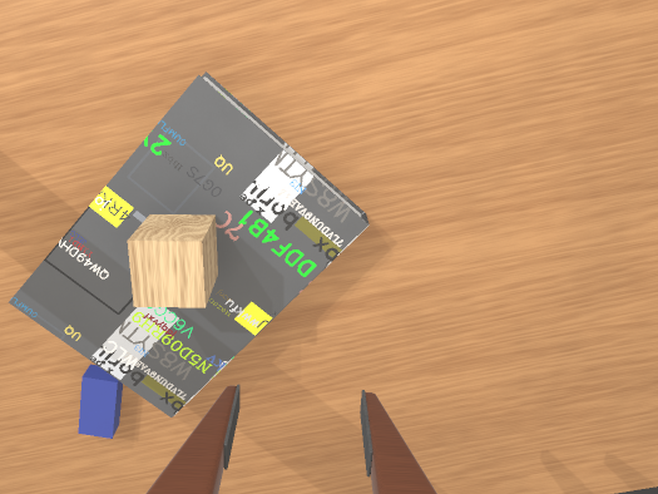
To touch the block at 99,403, the robot must shift its gripper 12.9 centimeters left, 12.3 centimeters down and 14.0 centimeters forward.
To bring the jaws onto pixel 600,75 vertically in the wrist view, the gripper should travel 7.4 centimeters up.
The book lies ahead of the gripper tips, along the gripper axis, by 13.4 centimeters.
Looking at pixel 520,169 and the block at 173,261, the one closer to the robot's fingers is the block at 173,261.
